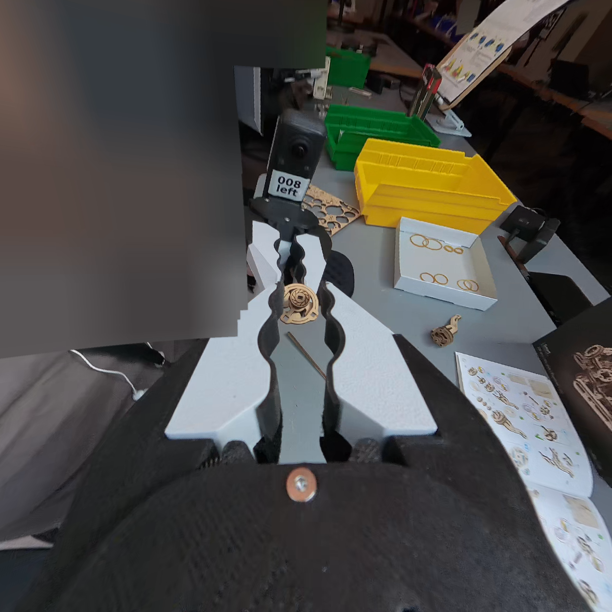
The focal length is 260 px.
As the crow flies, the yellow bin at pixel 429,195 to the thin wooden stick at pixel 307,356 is 403 millimeters.
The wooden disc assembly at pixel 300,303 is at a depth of 168 millimeters.
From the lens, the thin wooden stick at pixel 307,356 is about 362 millimeters away.
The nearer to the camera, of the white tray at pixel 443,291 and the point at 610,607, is the point at 610,607.
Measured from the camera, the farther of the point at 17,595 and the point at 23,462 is the point at 17,595.
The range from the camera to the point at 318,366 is 356 millimeters.
